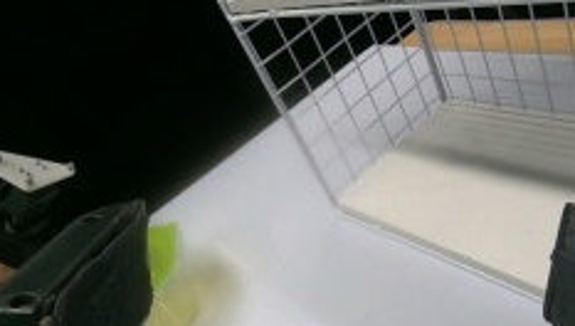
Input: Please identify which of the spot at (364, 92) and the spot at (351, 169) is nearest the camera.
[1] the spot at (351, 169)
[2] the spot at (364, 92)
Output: [1]
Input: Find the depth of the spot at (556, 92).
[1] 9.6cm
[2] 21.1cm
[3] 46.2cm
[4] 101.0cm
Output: [3]
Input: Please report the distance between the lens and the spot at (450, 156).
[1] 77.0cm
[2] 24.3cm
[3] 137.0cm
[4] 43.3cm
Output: [4]
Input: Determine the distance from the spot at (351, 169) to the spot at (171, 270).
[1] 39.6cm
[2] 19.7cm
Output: [2]
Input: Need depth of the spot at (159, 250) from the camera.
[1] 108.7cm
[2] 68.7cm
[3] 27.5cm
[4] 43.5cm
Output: [4]
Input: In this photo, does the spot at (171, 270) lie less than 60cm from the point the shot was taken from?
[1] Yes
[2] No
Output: [1]
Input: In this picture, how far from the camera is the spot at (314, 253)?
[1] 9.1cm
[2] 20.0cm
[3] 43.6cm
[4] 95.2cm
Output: [3]
